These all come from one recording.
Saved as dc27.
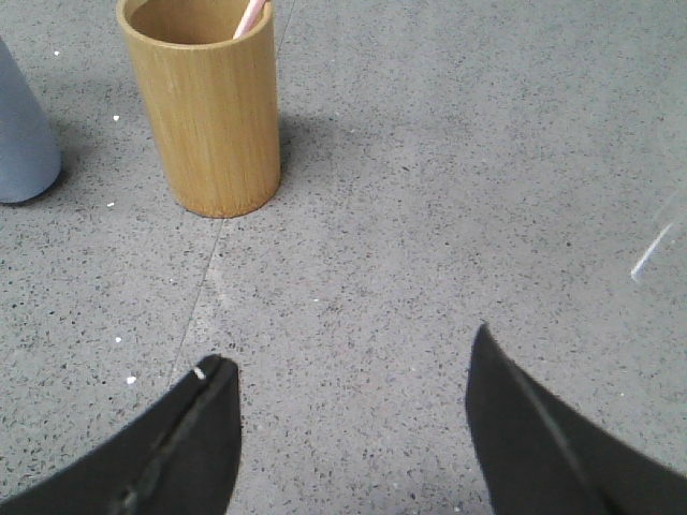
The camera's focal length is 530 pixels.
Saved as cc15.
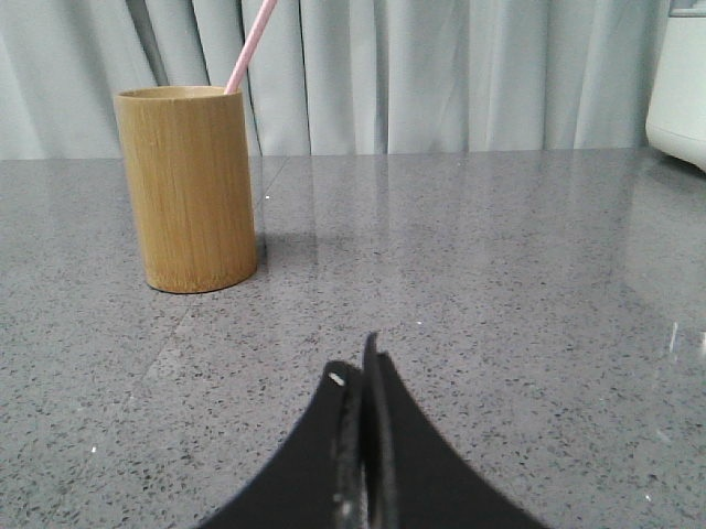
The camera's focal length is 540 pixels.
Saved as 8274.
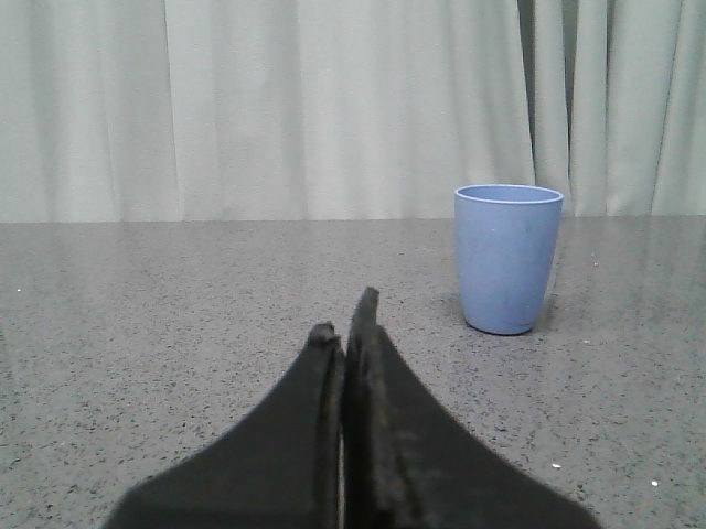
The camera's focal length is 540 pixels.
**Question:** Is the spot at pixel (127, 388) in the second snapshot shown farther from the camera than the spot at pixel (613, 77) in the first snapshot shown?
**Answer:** no

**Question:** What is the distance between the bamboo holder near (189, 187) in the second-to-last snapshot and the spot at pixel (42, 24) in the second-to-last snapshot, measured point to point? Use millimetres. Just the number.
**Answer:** 535

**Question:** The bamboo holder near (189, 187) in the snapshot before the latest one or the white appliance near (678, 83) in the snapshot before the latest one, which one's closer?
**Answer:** bamboo holder

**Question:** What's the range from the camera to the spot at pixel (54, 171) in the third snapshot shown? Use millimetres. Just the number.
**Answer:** 775

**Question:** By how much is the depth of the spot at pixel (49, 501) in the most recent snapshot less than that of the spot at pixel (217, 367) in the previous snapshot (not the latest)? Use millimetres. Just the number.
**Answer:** 47

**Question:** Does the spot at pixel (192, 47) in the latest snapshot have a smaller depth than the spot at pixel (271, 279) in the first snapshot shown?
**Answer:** no

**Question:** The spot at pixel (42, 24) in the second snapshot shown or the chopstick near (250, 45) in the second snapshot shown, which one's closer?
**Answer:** chopstick near (250, 45) in the second snapshot shown

